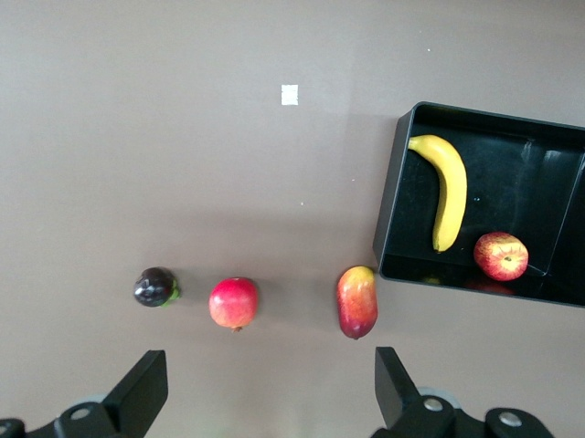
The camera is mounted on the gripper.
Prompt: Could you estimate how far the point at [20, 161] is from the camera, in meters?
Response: I'd estimate 0.561 meters.

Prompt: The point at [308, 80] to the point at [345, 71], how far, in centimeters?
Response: Best guess: 5.6 centimeters.

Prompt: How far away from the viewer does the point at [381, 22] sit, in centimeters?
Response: About 51.3 centimeters from the camera.

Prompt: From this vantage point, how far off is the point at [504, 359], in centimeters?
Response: About 62.7 centimeters from the camera.

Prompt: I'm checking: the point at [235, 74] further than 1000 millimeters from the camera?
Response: nope

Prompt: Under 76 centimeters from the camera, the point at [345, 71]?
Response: yep

